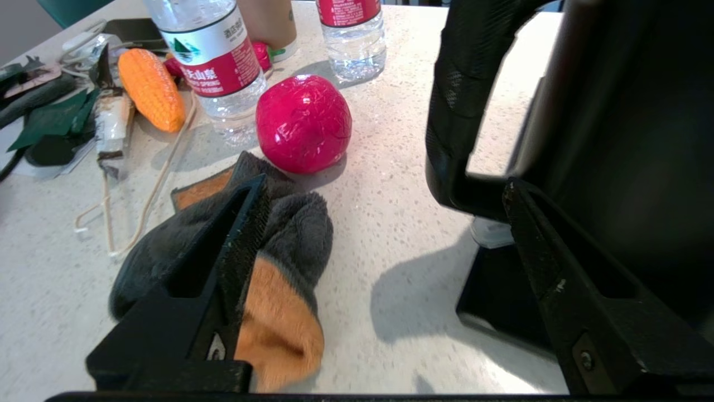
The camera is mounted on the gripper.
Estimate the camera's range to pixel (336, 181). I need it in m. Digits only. 0.310
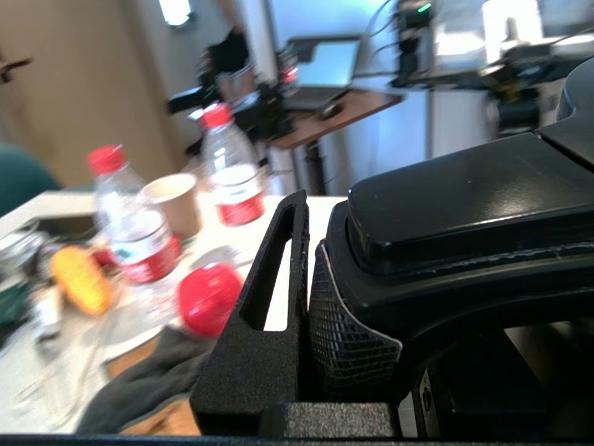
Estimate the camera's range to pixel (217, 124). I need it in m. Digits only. 0.491
